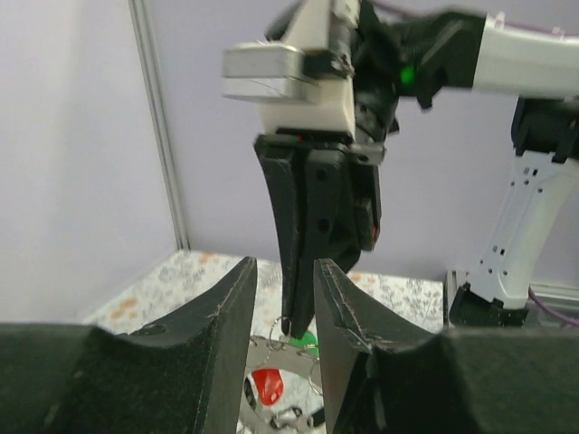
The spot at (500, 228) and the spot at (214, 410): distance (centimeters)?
46.9 centimeters
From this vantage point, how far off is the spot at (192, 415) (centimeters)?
6.5 centimeters
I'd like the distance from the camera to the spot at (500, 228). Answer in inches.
17.6 inches
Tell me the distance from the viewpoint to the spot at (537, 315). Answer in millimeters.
645 millimeters
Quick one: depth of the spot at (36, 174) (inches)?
25.6 inches
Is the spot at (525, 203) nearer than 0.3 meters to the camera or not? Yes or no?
no
